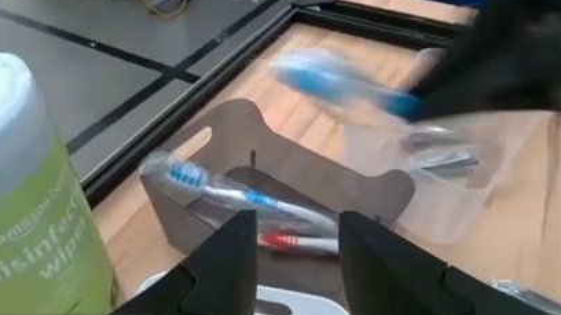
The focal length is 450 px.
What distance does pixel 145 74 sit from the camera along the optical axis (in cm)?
217.3

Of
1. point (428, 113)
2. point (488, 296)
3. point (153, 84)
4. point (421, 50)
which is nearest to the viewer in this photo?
point (488, 296)

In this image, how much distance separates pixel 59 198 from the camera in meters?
0.23

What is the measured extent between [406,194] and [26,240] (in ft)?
0.89

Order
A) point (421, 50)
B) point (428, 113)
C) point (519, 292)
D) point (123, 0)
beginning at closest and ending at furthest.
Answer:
point (428, 113), point (519, 292), point (421, 50), point (123, 0)

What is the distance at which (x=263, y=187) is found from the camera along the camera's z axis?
0.44 m

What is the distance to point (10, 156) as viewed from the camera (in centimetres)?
19.5

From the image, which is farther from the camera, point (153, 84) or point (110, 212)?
point (153, 84)

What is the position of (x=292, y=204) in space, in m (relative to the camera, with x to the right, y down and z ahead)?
(0.010, 0.041, 0.395)

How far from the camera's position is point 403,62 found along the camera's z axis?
0.63 meters

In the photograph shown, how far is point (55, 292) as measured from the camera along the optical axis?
0.821 feet

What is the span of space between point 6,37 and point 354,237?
2.89 m

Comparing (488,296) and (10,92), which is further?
(10,92)

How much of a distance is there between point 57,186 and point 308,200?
25.2 cm

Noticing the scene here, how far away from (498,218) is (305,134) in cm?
21.2

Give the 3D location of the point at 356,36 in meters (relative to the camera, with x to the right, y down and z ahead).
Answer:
(0.115, -0.184, 0.683)

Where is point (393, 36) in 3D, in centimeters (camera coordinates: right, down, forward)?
(16.6, -17.8, 66.4)

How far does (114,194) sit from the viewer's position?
0.44 meters

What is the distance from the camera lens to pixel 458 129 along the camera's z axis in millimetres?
519

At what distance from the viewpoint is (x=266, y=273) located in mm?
366

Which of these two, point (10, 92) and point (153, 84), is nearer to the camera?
point (10, 92)

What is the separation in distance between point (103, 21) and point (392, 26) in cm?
233.8

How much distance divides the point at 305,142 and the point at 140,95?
5.610 ft
